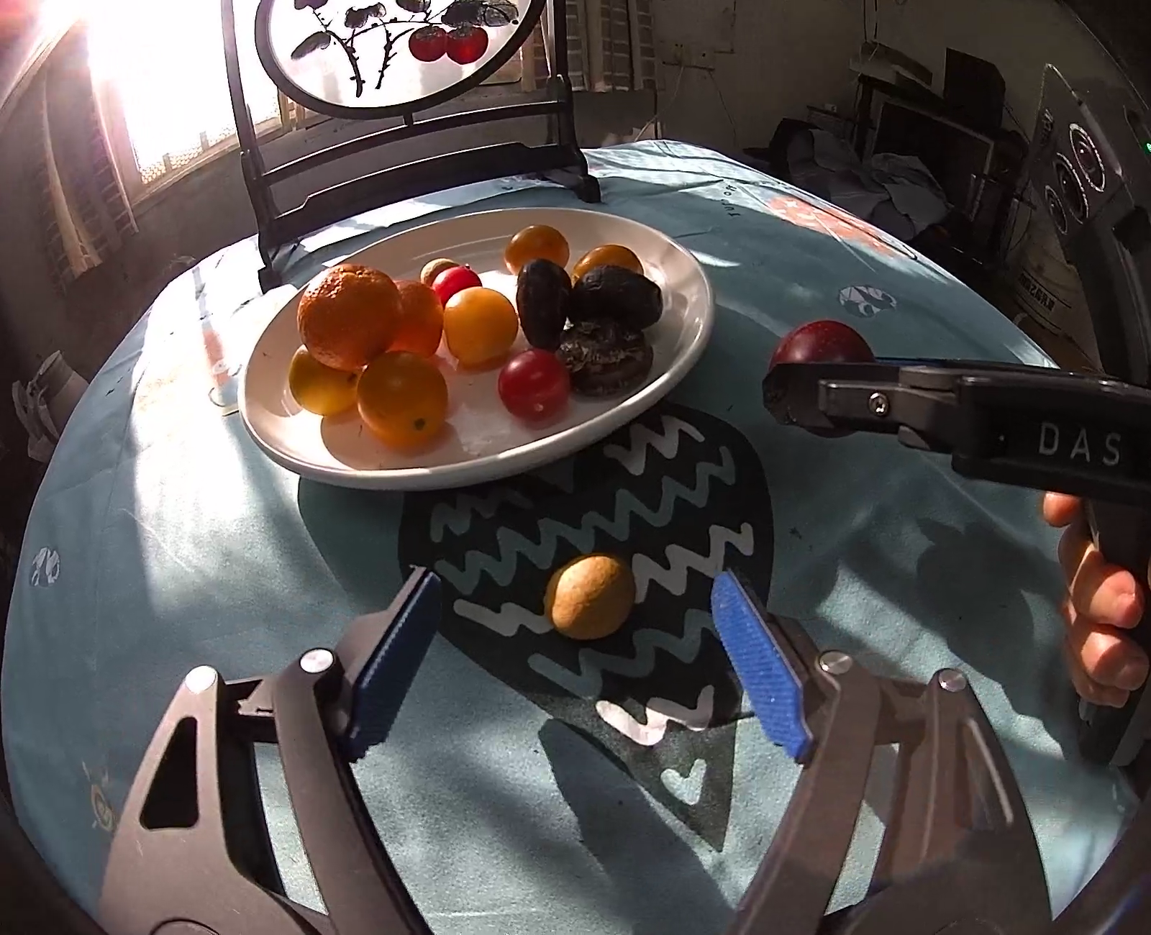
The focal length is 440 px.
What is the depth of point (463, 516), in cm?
15.7
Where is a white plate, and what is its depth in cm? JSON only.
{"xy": [668, 337], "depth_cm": 20.7}
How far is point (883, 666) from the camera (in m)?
0.11
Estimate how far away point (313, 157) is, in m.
0.31
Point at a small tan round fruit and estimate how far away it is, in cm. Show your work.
Location: (590, 597)
Opposite edges: (544, 596), (634, 596)
Apparent size = 634 − 544 = 90 px
Actual size ≈ 2.6 cm
Distance from the camera = focal length × actual size ÷ apparent size = 440 × 2.6 ÷ 90 = 12.7 cm
